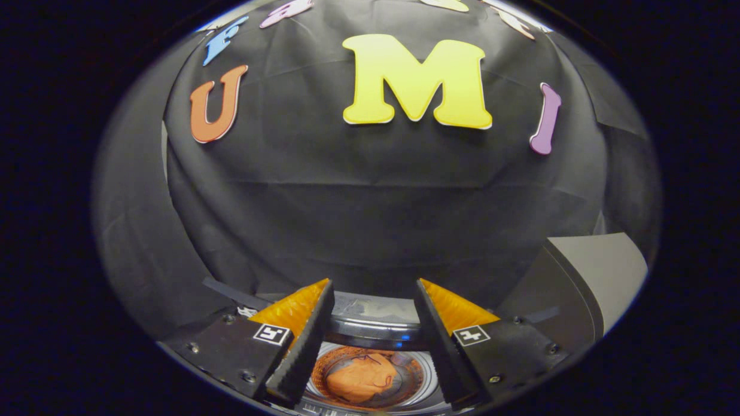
(1) Which is nearer in depth, the point at (466, 104) or the point at (388, 292)? Tell me briefly.
Solution: The point at (466, 104) is in front.
(2) How far is the point at (263, 283) from where the picture was taken? A rough figure will do. Tell me briefly.
Solution: I'd estimate 82 cm.
(3) What is the depth value of the point at (432, 308)? A rough figure will do. Tell me briefly.
Solution: 10 cm.
(4) Given the point at (441, 236) and the point at (465, 323), return the one farther from the camera. Tell me briefly.
Solution: the point at (441, 236)
(5) Find the real distance, not the image one, between the point at (465, 323) and the point at (466, 104). A rough figure will do. Tell me briefly.
Solution: Close to 49 cm.
(6) Tell me how far into the scene the point at (418, 141) sits, measured from the camera. A rough figure will do. Tell me briefly.
Solution: 43 cm or so.
(7) Distance, the point at (388, 292) to the point at (263, 283)? A rough figure will do. Tell me briefly.
Solution: Somewhere around 64 cm.
